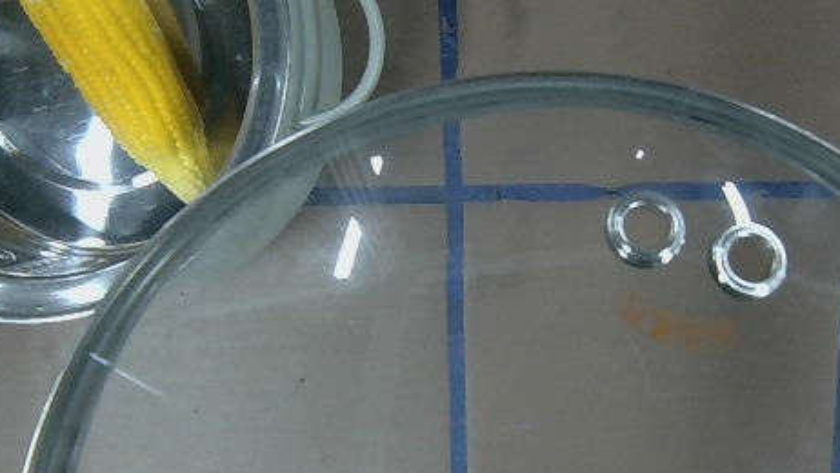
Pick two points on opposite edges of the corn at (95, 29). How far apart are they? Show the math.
Actual span ≈ 4.8 cm
Edge pixels: (54, 54), (145, 0)
Span in pixels = √((145 - 54)² + (54 - 0)²) = 106 px
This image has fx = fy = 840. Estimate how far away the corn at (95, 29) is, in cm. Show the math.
Depth = focal length × actual span / span in pixels = 840 × 4.8 / 106 = 38.0 cm
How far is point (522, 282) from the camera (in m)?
0.49
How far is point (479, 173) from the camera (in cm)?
47.3
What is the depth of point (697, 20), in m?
0.47
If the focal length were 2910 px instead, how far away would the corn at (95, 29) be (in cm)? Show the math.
Depth = focal length × actual span / span in pixels = 2910 × 4.8 / 106 = 131.8 cm
